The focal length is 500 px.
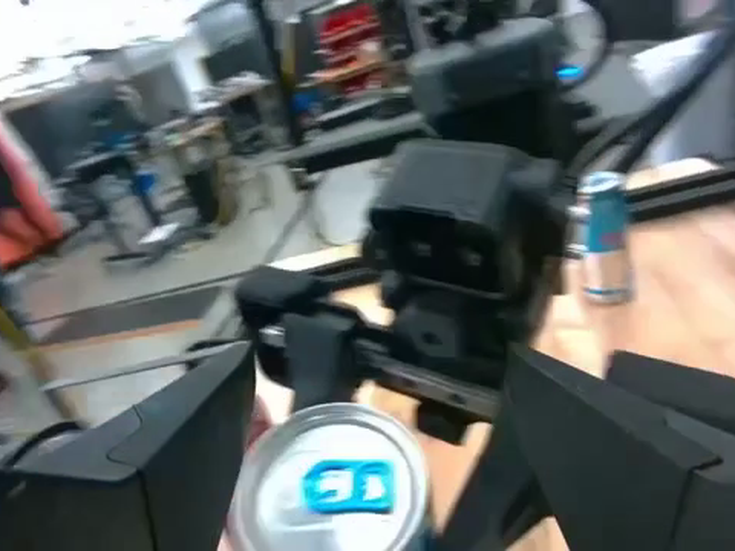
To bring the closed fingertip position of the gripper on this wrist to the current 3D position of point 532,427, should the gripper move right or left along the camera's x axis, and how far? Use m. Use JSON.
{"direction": "right", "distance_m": 0.028}

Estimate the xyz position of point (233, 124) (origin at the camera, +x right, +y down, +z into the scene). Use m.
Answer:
(-1.467, -1.640, 5.326)

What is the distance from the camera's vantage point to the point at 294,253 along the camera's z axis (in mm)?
3365

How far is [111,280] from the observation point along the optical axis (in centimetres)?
403.9

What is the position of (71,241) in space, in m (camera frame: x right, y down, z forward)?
(-3.106, -0.361, 4.985)

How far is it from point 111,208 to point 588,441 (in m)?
5.151

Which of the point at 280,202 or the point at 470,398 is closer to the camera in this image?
the point at 470,398

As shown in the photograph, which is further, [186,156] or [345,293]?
[186,156]

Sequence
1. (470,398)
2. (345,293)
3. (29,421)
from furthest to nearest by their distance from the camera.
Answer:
1. (29,421)
2. (345,293)
3. (470,398)

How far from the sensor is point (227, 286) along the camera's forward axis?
10.461ft

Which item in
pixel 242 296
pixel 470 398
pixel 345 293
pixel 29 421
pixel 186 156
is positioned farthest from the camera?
pixel 186 156

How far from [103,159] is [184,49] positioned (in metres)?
1.681

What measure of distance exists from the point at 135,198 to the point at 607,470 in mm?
5124

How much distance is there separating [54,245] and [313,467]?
5689 millimetres

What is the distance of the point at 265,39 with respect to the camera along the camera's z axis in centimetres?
109.4

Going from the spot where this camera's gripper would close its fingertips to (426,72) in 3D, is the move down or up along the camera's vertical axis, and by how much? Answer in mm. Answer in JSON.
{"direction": "up", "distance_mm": 103}

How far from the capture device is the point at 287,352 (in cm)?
19.3

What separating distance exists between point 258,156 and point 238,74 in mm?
897

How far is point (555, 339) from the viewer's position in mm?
531

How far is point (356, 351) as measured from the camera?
0.666 feet

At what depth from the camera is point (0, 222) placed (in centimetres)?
437.3

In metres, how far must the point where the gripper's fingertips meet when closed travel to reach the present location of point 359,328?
0.093

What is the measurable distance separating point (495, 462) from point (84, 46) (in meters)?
5.640

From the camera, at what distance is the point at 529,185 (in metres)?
0.155

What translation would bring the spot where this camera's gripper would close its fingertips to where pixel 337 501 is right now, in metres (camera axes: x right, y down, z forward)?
(-0.011, 0.037, 0.014)

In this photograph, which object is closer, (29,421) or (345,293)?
(345,293)

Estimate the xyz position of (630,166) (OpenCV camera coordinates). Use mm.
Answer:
(336, -140, 657)
